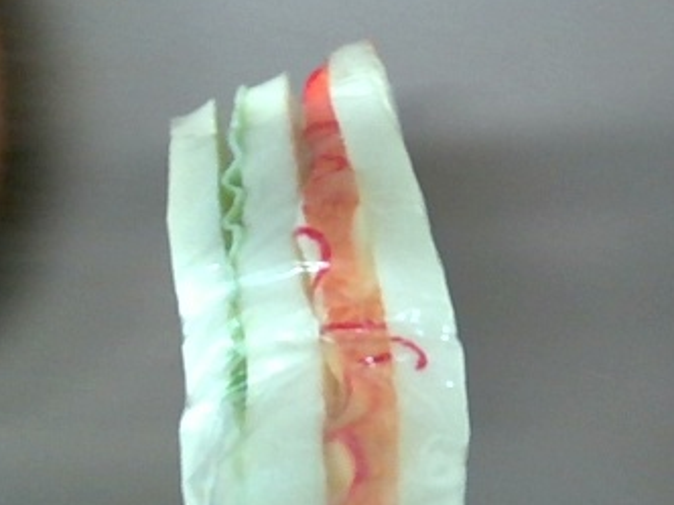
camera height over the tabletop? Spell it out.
Twenty-eight centimetres
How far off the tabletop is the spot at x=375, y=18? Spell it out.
Zero centimetres
